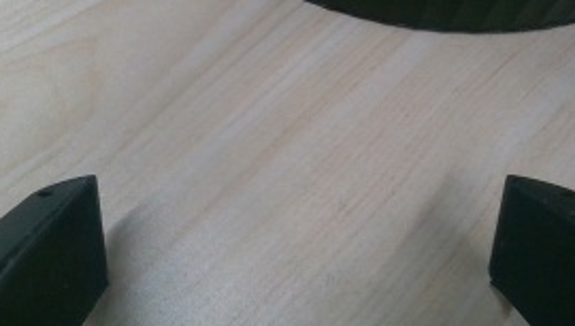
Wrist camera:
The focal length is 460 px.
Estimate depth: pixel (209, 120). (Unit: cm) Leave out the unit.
12.4
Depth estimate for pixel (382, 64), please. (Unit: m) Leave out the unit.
0.137
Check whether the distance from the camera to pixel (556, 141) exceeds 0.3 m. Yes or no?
no
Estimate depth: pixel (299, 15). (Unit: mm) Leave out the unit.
144
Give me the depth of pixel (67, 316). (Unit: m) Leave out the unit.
0.074
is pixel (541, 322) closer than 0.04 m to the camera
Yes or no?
no
